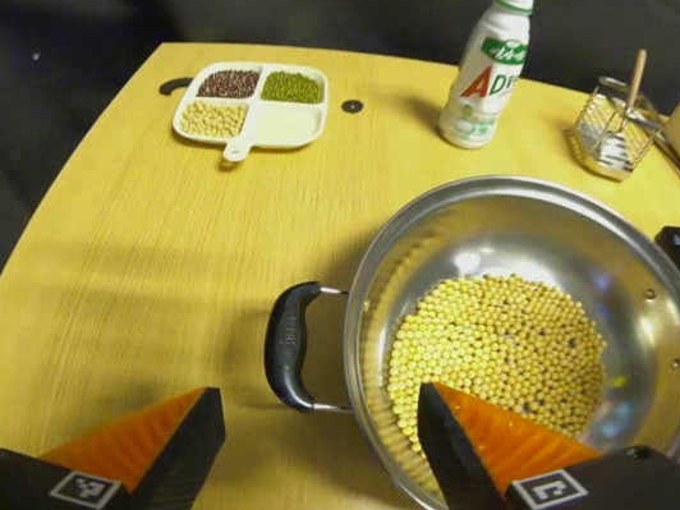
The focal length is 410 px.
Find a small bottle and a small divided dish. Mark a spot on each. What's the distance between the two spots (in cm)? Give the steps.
Small bottle: at (496, 49), depth ≈ 33.7 cm
Small divided dish: at (280, 122), depth ≈ 41.2 cm
Gap across the image ≈ 22.1 cm
Depth gap = 41.2 - 33.7 = 7.5 cm
Distance = √(gap across the image² + depth gap²) = √(22.1² + 7.5²) = 23.3 cm
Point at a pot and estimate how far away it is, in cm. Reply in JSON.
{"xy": [496, 224], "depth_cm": 29.9}
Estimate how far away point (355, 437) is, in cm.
21.9
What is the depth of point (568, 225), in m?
0.287
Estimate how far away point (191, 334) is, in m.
0.263
